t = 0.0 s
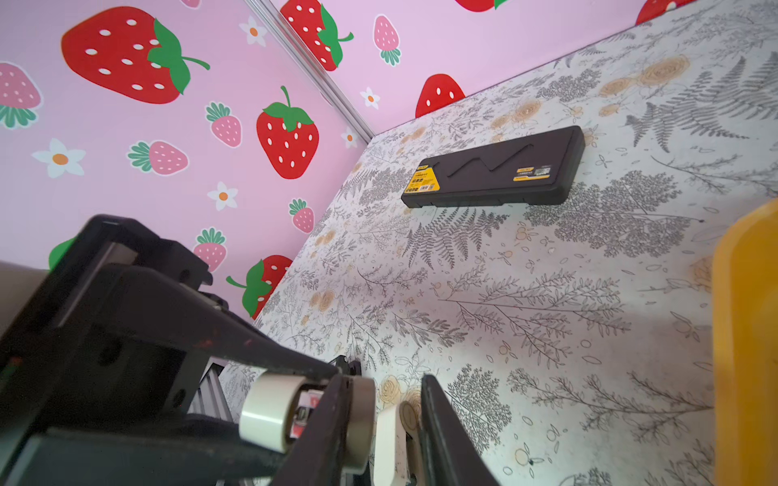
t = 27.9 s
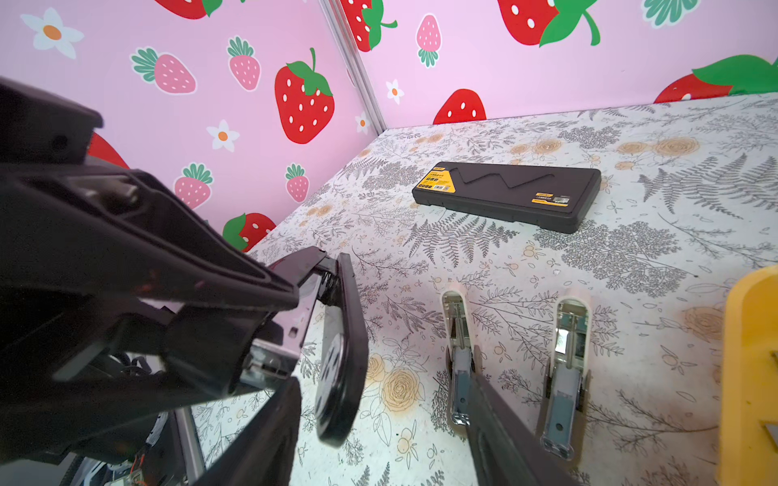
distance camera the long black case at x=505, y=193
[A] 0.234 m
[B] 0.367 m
B
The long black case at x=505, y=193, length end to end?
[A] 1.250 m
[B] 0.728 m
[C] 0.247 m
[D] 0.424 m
C
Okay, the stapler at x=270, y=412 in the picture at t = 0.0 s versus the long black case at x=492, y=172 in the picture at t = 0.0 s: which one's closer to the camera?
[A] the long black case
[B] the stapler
B
